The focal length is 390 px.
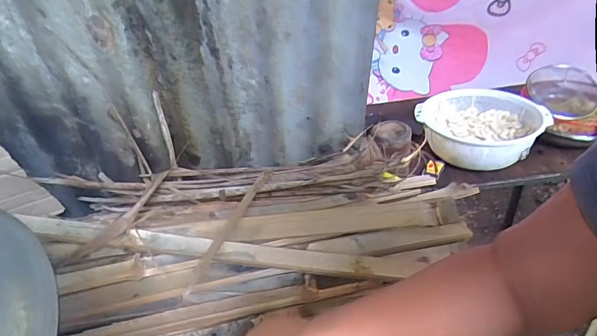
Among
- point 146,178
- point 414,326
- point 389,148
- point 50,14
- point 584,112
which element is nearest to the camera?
point 414,326

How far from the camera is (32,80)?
572 millimetres

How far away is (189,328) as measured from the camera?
520mm

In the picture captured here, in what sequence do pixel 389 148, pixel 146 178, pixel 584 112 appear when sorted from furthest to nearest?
pixel 584 112 > pixel 389 148 > pixel 146 178

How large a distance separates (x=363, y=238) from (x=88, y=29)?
49.4 cm

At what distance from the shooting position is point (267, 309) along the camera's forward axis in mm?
530

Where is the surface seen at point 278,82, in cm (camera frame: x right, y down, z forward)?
(-3.0, -13.0, 59.7)

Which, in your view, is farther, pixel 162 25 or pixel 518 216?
pixel 518 216

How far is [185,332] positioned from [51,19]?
447mm

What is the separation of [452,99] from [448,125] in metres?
0.08

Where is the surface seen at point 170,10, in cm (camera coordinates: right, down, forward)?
(-16.8, -20.7, 51.4)

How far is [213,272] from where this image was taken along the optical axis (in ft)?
1.87

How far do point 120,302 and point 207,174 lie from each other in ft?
0.72

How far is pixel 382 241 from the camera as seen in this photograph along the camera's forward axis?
604mm

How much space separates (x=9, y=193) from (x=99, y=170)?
0.555ft

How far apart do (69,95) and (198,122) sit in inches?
7.44

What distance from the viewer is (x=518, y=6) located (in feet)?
5.61

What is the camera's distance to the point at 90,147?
2.135ft

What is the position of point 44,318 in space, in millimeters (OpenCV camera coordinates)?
(-152, 90, 234)

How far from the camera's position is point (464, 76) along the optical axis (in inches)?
74.82

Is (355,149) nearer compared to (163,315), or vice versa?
(163,315)

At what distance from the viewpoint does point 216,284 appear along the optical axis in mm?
559
